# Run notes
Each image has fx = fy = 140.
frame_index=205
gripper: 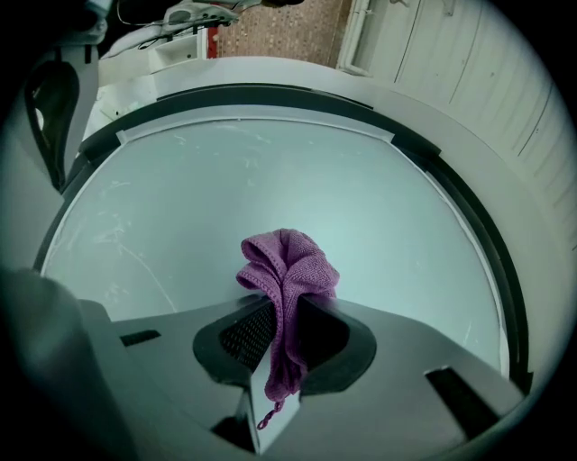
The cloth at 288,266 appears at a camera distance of 0.108 m.
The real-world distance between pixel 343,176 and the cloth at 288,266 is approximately 0.222 m.
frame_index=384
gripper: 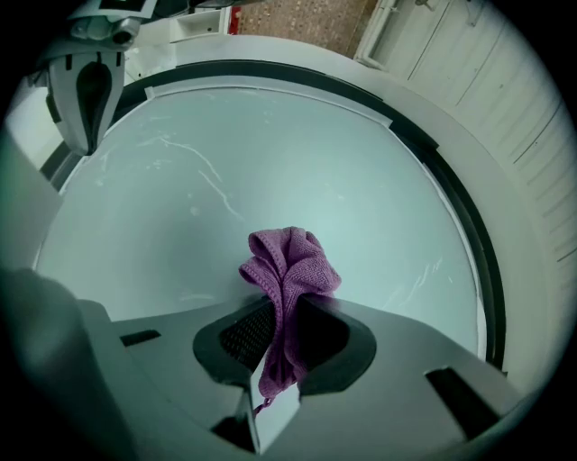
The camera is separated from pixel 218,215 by 0.142 m.
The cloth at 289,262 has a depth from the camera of 0.108 m.
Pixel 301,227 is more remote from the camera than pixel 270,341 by 0.070 m.
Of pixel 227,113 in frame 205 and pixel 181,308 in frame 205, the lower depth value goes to pixel 181,308 in frame 205.
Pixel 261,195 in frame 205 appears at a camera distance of 0.189 m.
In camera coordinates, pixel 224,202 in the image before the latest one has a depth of 0.174 m.
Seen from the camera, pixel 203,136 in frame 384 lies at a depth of 0.203 m.
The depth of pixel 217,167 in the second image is 0.172 m.
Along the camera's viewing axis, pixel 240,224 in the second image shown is 0.143 m out.
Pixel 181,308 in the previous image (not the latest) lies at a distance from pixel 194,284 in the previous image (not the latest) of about 0.027 m.
